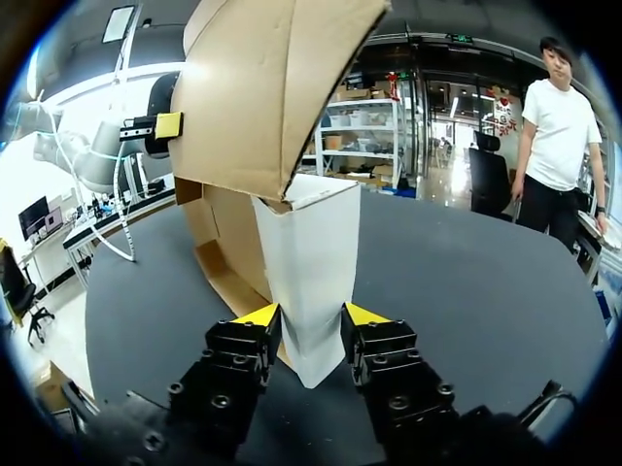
Q: Estimate the camera's range to the point at (140, 230).
A: 43 cm
Q: What depth does the camera see the point at (139, 235) at?
A: 40 cm
Q: is the point at (457, 140) nearer to camera compared to the point at (432, 287)
Return a boolean.
A: false
